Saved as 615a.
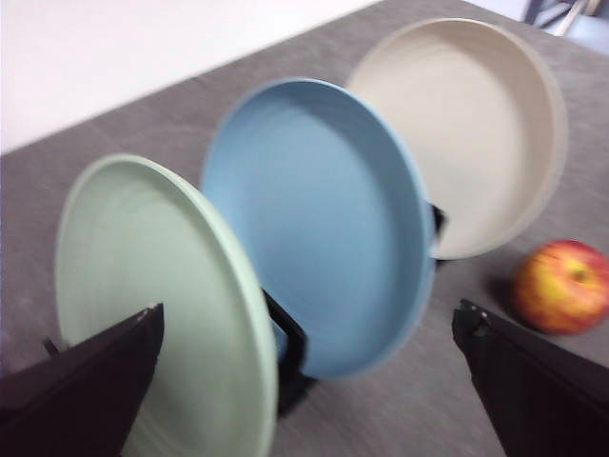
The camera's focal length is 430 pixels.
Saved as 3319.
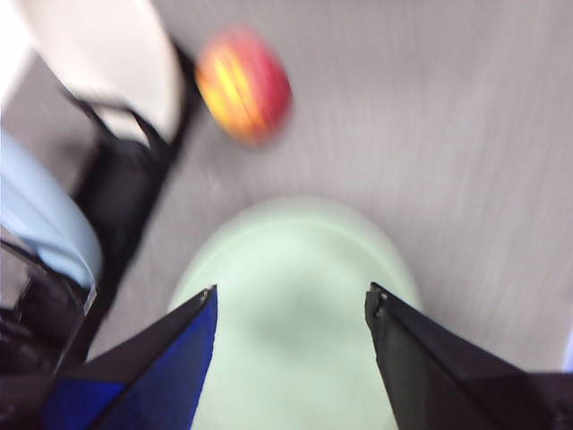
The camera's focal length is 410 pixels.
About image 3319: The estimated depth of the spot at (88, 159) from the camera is fifty centimetres.
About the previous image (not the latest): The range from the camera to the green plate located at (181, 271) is twenty-five centimetres.
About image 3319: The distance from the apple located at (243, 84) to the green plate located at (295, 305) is eighteen centimetres.
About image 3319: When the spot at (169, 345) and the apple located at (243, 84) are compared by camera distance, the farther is the apple located at (243, 84).
